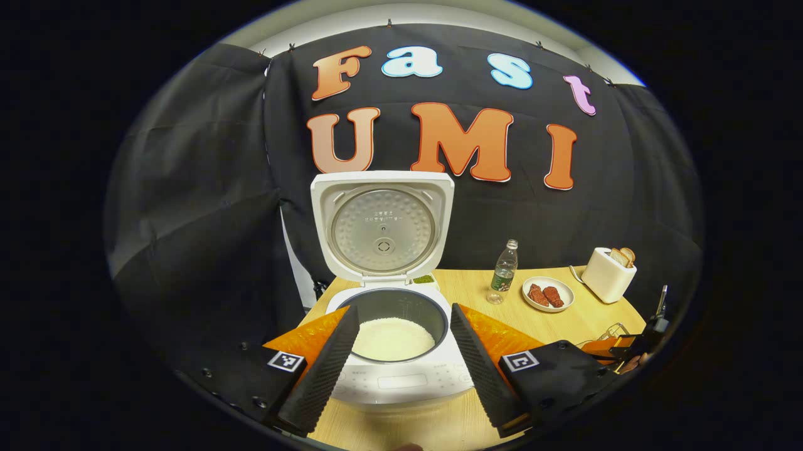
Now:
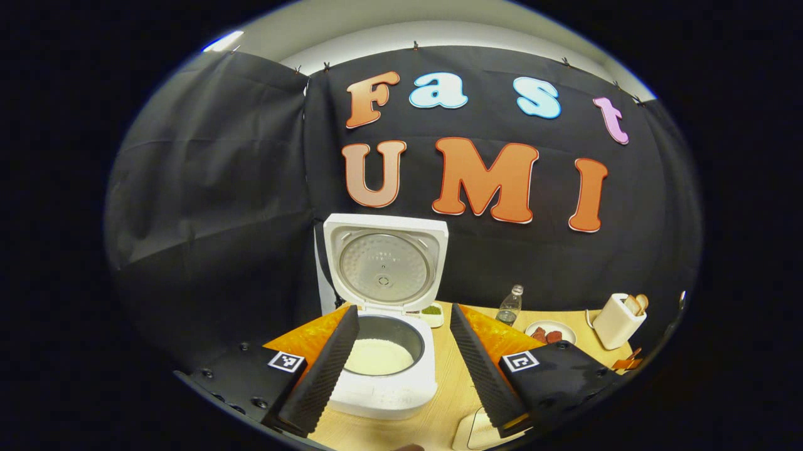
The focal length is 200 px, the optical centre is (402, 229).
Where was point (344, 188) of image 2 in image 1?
[310, 162]
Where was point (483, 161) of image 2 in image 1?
[460, 124]
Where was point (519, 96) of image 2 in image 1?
[493, 69]
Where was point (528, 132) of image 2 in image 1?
[502, 99]
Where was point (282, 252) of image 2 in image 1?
[251, 241]
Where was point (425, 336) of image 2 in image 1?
[442, 303]
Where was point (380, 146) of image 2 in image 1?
[351, 115]
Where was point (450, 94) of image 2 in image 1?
[425, 65]
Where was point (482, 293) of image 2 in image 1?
[468, 256]
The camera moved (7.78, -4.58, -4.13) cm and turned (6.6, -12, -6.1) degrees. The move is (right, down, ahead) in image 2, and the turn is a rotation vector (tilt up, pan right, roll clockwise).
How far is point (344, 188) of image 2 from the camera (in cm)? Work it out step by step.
Same point in image 1: (310, 162)
Lens distortion: too large to triangulate
Depth by eye ≈ 91.6 cm
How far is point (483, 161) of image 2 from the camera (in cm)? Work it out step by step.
Same point in image 1: (460, 124)
Lens distortion: too large to triangulate
Depth by eye ≈ 58.4 cm
